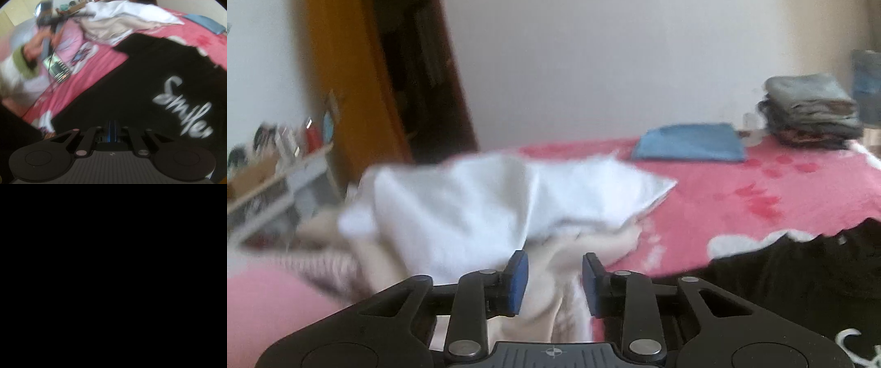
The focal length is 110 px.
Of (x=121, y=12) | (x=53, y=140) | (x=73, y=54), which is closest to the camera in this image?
(x=53, y=140)

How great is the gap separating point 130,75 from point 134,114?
0.109 meters

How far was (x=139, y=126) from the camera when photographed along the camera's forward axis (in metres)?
0.194

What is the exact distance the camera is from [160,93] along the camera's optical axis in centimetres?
21.5

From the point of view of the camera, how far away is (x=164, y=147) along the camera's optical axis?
0.061 m

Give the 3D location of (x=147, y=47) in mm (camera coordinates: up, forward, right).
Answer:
(162, 306, 106)

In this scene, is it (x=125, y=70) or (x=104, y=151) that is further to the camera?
(x=125, y=70)

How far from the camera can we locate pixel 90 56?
0.402 m

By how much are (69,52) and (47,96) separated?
0.240 metres

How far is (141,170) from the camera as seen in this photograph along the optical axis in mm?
44

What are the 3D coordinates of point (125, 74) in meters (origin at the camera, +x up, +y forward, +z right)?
(0.059, 0.277, 0.028)

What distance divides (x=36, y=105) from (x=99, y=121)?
33.1cm

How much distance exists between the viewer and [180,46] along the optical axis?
0.268m

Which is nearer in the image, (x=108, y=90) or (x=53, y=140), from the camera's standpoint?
(x=53, y=140)

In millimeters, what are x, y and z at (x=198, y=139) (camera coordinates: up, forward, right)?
(-76, 134, 152)

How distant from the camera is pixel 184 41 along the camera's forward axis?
286mm

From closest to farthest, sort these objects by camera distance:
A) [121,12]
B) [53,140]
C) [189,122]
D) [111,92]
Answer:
1. [53,140]
2. [189,122]
3. [111,92]
4. [121,12]

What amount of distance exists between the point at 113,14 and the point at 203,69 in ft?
1.438

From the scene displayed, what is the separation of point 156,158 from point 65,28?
1.911 feet

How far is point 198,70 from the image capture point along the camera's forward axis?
8.00 inches

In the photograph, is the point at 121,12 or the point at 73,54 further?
the point at 73,54

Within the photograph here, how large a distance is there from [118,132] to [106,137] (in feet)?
0.038

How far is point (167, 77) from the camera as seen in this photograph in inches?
9.02
